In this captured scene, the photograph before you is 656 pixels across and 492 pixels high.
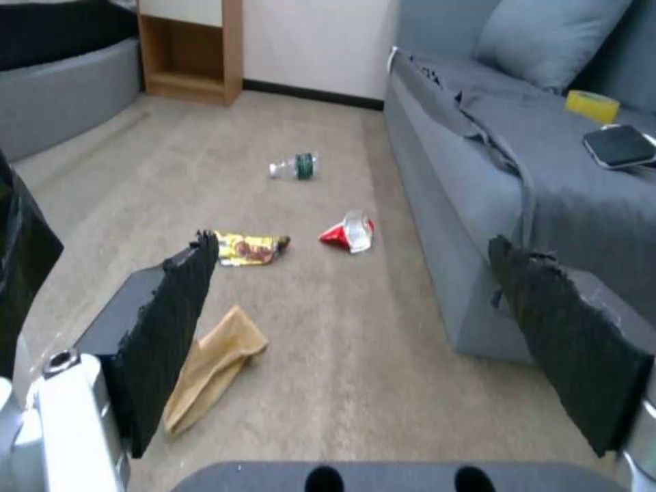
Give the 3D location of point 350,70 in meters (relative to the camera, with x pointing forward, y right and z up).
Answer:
(1.872, 0.111, 0.751)

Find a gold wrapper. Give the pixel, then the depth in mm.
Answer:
(249,247), 826 mm

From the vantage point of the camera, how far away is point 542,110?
0.84 metres

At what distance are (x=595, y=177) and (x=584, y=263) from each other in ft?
0.37

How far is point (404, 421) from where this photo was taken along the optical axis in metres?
0.56

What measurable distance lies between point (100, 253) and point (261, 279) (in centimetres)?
37.4

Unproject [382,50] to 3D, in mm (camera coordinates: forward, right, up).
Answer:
(1825, 285, 817)

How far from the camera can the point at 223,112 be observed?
158.4 cm

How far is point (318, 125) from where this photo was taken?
5.308 feet

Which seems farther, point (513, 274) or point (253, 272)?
point (253, 272)

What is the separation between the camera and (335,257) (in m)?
0.87

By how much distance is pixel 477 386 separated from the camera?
62.7 centimetres

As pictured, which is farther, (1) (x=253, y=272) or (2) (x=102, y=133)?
(2) (x=102, y=133)

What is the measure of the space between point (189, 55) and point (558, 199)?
1.85 metres

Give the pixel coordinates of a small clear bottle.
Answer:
(295, 167)

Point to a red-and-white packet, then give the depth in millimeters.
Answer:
[349,232], 893 millimeters

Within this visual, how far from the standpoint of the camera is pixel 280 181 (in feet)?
3.73

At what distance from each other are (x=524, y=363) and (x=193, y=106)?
1.54m

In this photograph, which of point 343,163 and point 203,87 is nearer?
point 343,163

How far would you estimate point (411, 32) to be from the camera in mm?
1649
